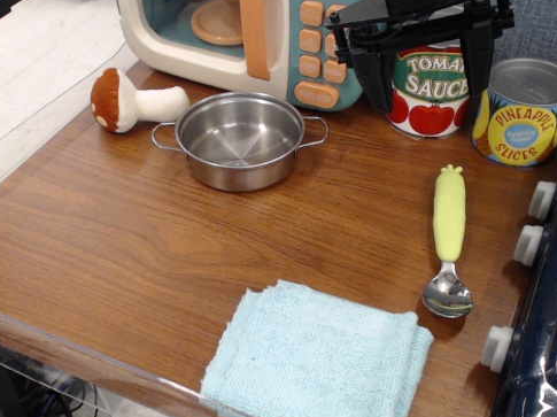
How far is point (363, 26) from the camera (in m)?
0.41
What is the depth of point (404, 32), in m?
0.41
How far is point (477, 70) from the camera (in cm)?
40.8
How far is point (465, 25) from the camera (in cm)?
39.3
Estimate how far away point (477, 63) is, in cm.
40.4
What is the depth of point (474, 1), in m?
0.39
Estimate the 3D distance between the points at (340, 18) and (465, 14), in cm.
7.1
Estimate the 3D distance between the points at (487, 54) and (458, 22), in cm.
2.5
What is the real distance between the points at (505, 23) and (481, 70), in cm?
2.9
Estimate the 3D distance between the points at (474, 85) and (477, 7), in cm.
4.7
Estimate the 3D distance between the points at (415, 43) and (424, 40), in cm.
0.5
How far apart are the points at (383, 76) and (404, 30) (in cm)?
3.2
